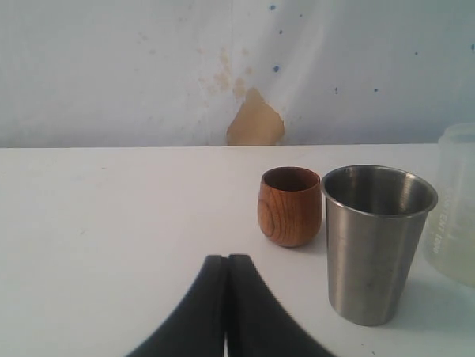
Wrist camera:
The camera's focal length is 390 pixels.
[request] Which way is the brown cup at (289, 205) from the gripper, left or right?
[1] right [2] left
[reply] [1] right
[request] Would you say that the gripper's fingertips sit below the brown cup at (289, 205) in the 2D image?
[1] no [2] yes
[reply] [2] yes
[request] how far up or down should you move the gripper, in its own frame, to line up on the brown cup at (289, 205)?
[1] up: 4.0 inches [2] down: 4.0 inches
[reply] [2] down: 4.0 inches
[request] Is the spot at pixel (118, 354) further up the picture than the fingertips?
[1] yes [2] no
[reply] [2] no
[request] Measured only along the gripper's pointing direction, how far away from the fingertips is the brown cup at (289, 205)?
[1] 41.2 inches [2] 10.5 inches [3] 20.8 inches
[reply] [2] 10.5 inches
